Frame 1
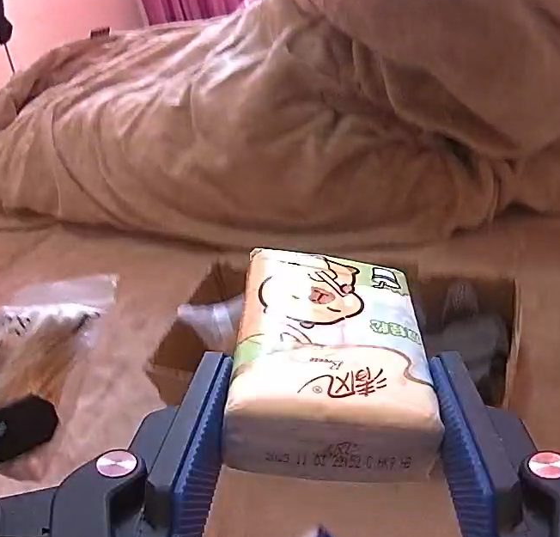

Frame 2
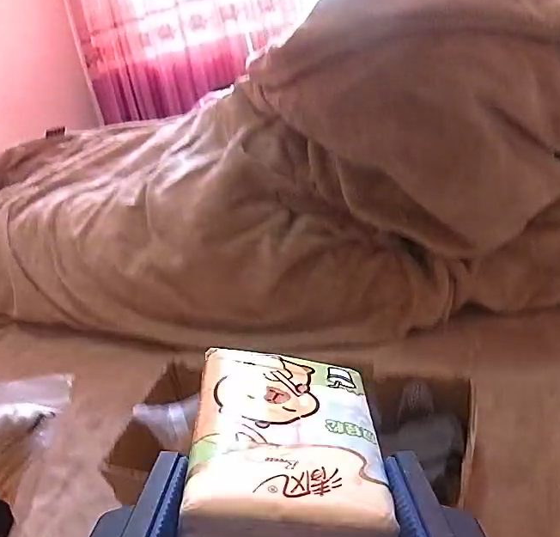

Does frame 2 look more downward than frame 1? no
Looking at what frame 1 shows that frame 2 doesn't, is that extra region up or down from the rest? down
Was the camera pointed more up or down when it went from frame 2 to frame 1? down
